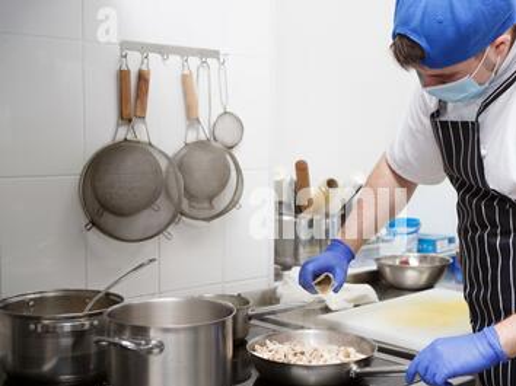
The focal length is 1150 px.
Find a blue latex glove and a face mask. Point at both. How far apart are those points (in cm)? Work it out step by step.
Blue latex glove: pixel (456, 359), depth ≈ 210.9 cm
Face mask: pixel (462, 86), depth ≈ 223.2 cm
Gap in the image plane ≈ 51.8 cm
Depth gap = 223.2 - 210.9 = 12.3 cm
Distance = √(gap in the image plane² + depth gap²) = √(51.8² + 12.3²) = 53.2 cm
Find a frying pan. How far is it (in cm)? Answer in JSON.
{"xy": [322, 370], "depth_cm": 220.7}
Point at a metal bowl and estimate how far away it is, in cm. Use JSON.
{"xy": [413, 270], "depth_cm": 322.0}
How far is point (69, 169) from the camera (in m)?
2.605
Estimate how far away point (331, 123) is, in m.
3.653
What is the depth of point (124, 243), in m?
2.734
